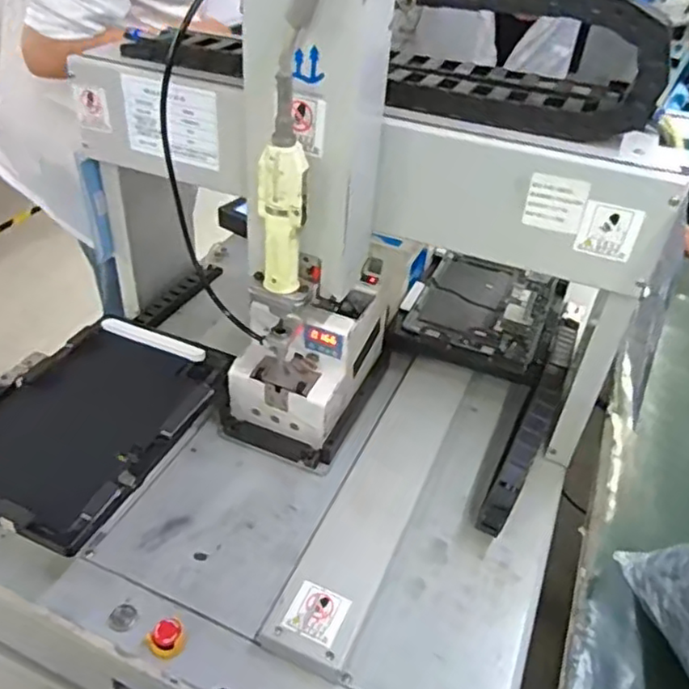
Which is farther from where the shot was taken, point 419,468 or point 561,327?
point 561,327

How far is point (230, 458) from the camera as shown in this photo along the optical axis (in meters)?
0.73

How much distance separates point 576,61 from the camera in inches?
27.66

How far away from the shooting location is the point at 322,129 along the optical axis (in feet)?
1.82

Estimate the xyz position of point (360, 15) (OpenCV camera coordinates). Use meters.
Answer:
(0.012, -0.250, 0.498)

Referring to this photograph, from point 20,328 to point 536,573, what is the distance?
1549 millimetres

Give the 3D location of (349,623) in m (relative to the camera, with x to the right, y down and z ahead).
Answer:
(0.005, 0.249, 0.573)

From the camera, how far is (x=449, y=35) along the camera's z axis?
120.5 cm

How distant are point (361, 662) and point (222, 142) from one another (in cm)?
52.7

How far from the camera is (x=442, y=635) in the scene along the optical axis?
0.59m

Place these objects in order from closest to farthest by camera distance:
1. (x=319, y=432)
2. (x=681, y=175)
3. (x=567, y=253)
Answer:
(x=681, y=175), (x=567, y=253), (x=319, y=432)

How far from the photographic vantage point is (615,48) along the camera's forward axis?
0.69m

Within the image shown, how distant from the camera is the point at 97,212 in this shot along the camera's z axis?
2.679ft

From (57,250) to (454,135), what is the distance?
1.61m

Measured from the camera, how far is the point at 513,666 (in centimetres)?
57.7

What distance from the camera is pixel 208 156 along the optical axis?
71.9 centimetres

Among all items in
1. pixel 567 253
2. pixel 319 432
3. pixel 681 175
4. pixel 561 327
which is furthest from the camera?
pixel 561 327

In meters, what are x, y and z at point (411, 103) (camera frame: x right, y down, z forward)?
(0.063, -0.229, 0.625)

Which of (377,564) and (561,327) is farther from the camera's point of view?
(561,327)

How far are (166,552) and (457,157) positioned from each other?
18.77 inches

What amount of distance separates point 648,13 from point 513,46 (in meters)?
0.71

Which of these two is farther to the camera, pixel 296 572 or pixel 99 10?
pixel 99 10

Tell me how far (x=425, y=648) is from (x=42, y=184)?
40.87 inches
